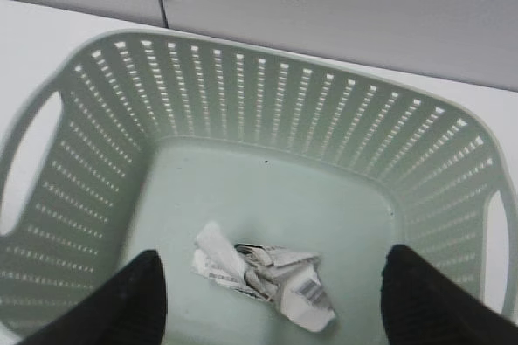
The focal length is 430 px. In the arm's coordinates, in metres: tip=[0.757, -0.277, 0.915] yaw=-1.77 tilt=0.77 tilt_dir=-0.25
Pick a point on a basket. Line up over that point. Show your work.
Basket: pixel (183, 131)
Spot straight below the gripper: (262, 314)
Error right in the picture ≈ -0.047 m
Error up in the picture ≈ 0.103 m
Picture right, in the arm's axes = (cos(yaw), sin(yaw)) = (cos(-1.77), sin(-1.77)) = (-0.198, -0.980)
Picture up, in the arm's axes = (-sin(yaw), cos(yaw)) = (0.980, -0.198)
Move = error right × picture right + error up × picture up = -0.047 × (-0.198, -0.980) + 0.103 × (0.980, -0.198) = (0.110, 0.026) m
New position = tip + move = (0.757, -0.277) + (0.110, 0.026) = (0.867, -0.251) m
Distance to move = √(0.110² + 0.026²) = 0.113 m
Lined up to begin with (within 0.02 m)? 0.113 ≥ 0.02, so no
